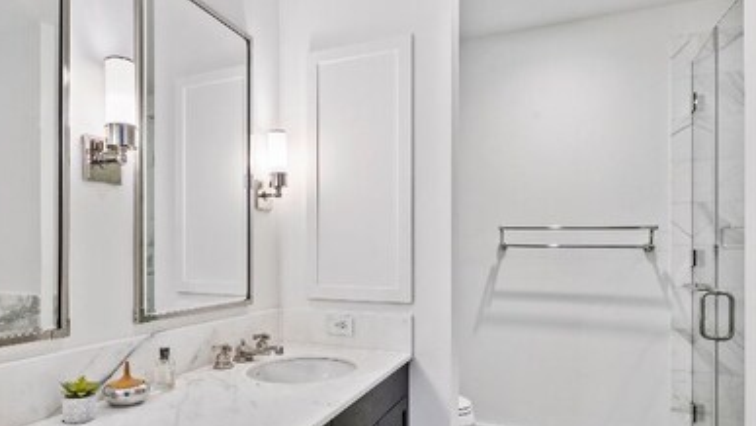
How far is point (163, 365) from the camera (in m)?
1.442
